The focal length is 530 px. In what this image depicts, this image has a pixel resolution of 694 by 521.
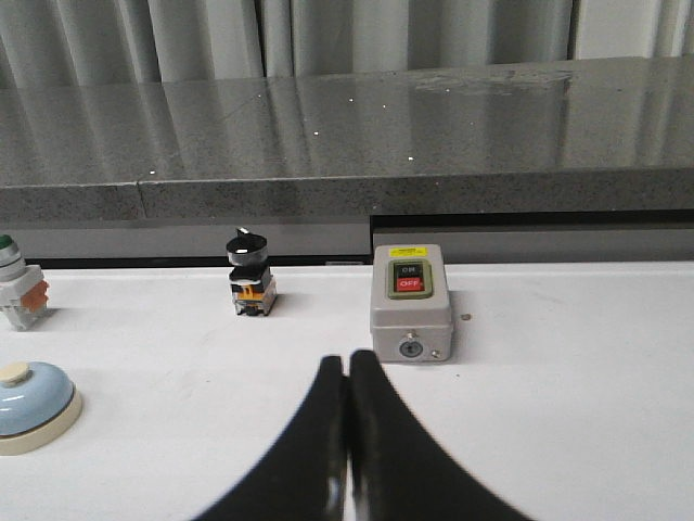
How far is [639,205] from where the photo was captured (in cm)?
46.9

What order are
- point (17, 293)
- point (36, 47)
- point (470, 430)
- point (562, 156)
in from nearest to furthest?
point (470, 430) < point (17, 293) < point (562, 156) < point (36, 47)

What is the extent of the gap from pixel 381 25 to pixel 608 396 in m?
0.87

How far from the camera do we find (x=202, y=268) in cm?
55.2

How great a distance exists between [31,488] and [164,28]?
0.94 m

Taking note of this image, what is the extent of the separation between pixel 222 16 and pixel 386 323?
85.3 cm

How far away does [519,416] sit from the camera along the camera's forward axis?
1.128 ft

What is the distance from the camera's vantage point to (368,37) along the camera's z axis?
1.06 meters

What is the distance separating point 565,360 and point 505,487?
4.91 inches

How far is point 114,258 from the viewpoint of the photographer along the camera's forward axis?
0.58 meters

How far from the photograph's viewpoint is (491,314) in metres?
0.45

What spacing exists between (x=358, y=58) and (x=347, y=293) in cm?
73.6

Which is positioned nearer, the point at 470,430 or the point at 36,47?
the point at 470,430

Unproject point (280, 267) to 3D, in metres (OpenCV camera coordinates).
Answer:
(-0.065, 0.020, 0.544)

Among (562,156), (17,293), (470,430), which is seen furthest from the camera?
(562,156)

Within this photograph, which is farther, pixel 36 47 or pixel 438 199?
pixel 36 47

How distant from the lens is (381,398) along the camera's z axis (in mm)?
91

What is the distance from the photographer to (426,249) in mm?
447

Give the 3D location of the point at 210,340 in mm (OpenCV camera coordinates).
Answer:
(-109, 76, 440)

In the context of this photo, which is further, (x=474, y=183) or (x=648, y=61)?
(x=648, y=61)

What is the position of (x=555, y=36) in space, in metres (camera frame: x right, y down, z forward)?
(0.395, -0.394, 1.004)

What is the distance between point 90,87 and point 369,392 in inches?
45.05

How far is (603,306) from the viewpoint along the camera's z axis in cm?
44.5
